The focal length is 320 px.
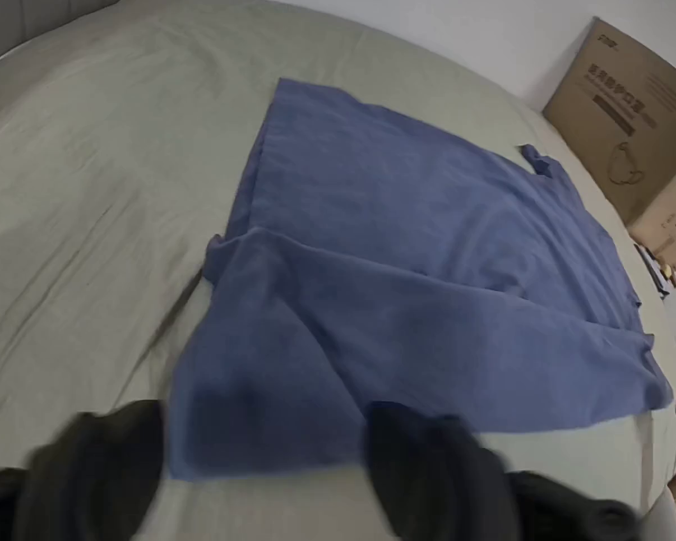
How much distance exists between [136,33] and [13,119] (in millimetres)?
292

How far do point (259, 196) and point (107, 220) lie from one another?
0.106 meters

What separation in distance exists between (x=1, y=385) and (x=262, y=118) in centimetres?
29.8

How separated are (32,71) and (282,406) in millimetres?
500

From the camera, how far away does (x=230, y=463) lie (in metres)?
0.121

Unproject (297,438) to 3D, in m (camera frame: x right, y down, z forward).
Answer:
(-0.016, 0.079, 0.137)

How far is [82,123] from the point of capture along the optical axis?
20.0 centimetres

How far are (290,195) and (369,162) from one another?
9.6cm

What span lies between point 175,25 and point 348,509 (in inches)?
26.29

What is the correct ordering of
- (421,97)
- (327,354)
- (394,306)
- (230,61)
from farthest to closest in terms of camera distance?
1. (421,97)
2. (230,61)
3. (394,306)
4. (327,354)

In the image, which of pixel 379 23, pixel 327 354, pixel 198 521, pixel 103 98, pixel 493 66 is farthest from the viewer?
pixel 493 66

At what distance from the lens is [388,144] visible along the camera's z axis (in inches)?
12.37

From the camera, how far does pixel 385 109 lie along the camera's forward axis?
361 mm

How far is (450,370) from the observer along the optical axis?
0.186 m

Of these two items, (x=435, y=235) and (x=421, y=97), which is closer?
(x=435, y=235)

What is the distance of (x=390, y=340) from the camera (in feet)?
0.604

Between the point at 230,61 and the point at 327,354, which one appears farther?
the point at 230,61

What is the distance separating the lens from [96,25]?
13.79 inches

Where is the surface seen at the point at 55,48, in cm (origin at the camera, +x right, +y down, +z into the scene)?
(-41.2, -35.6, 27.1)

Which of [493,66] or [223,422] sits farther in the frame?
[493,66]

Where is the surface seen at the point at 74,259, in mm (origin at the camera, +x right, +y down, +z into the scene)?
(-150, -6, 140)

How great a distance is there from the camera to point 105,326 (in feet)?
0.424

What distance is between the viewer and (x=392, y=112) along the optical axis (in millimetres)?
361
